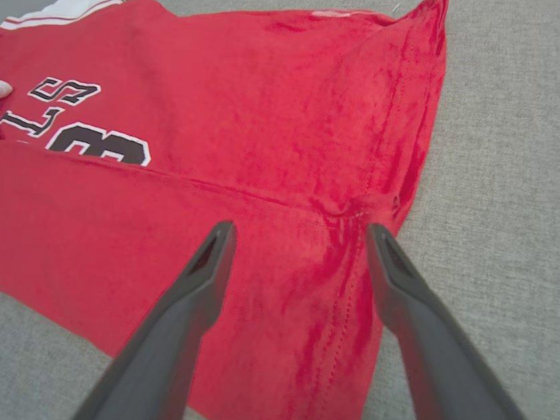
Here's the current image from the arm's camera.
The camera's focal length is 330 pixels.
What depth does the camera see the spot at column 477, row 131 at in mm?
159 mm.
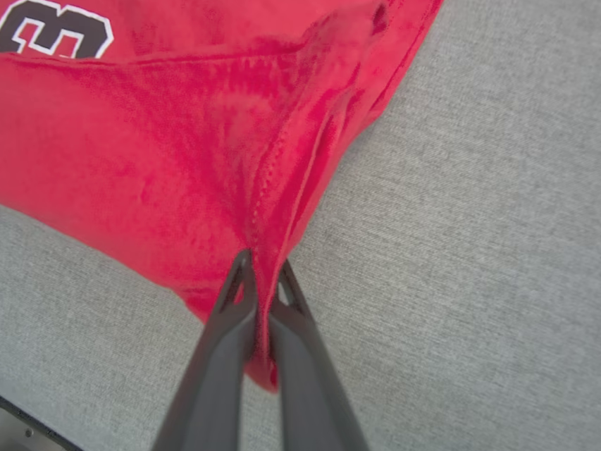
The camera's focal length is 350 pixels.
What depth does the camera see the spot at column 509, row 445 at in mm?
151 mm.
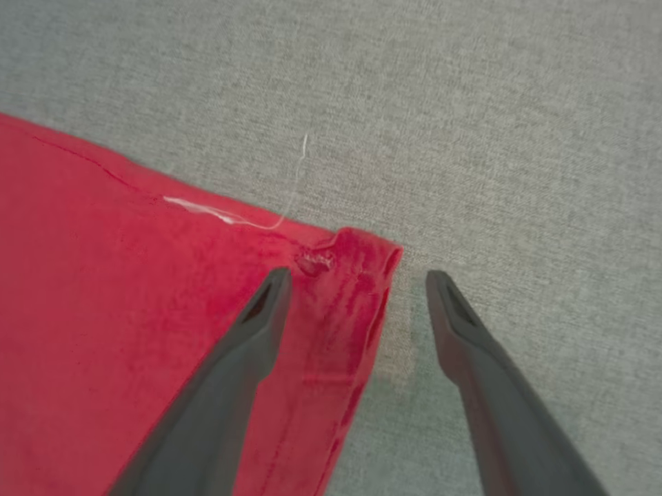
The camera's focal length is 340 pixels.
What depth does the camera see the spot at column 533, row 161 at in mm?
127 mm.
